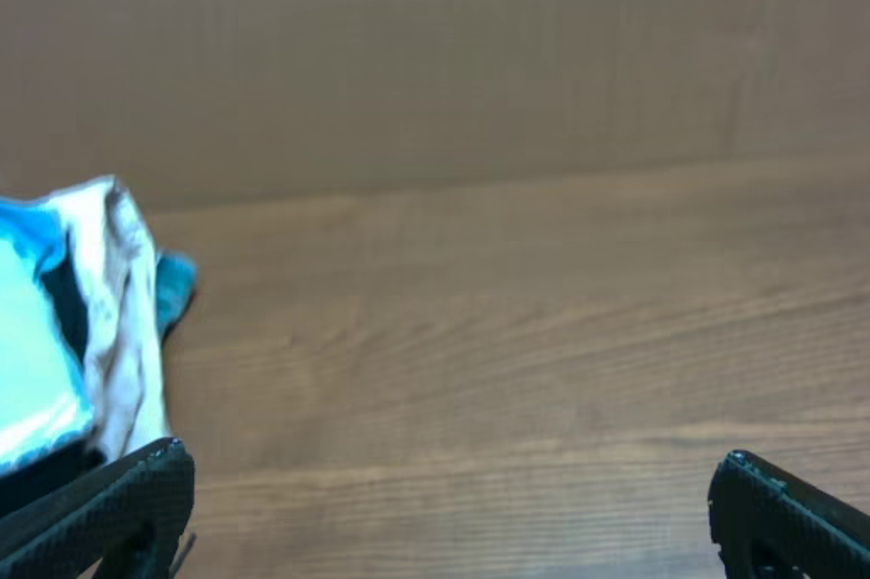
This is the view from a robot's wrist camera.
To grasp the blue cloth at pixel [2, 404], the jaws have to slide left.
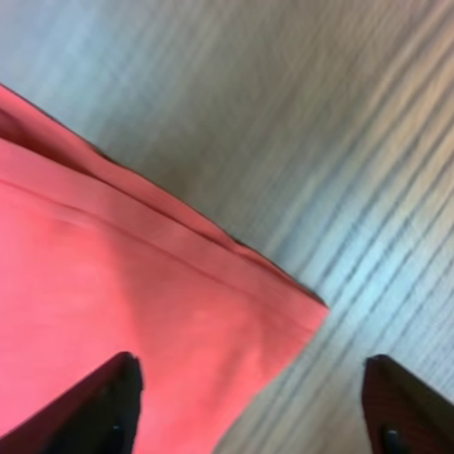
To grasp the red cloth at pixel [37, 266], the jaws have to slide left.
